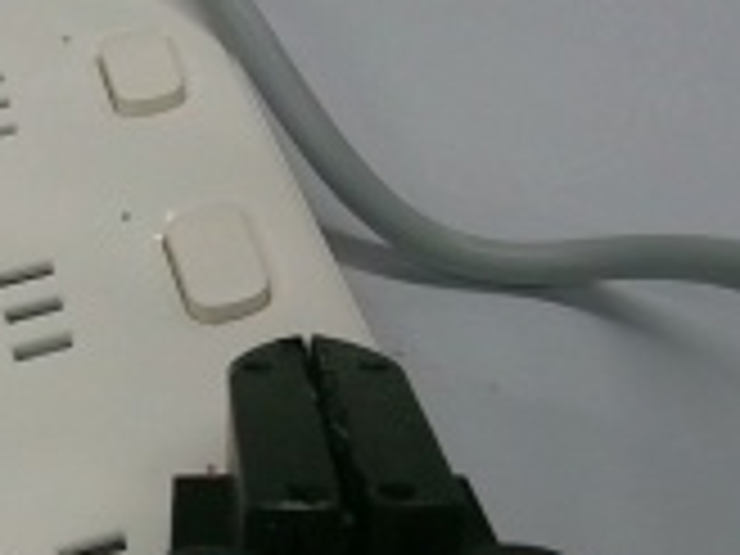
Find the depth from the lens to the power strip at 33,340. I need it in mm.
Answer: 119 mm
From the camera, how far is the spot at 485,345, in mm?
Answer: 161 mm
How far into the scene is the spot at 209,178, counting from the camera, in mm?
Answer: 140 mm
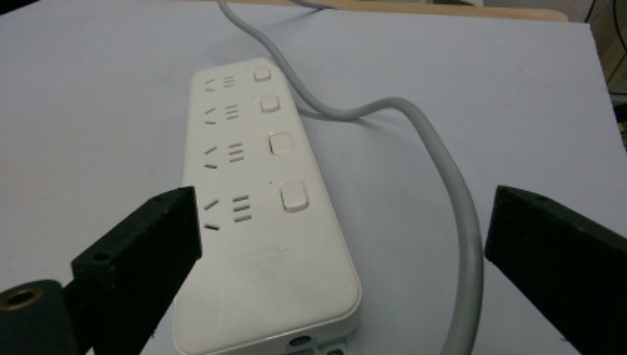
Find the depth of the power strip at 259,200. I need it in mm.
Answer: 153 mm
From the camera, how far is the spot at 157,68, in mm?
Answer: 329 mm
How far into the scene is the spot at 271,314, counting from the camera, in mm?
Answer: 115 mm
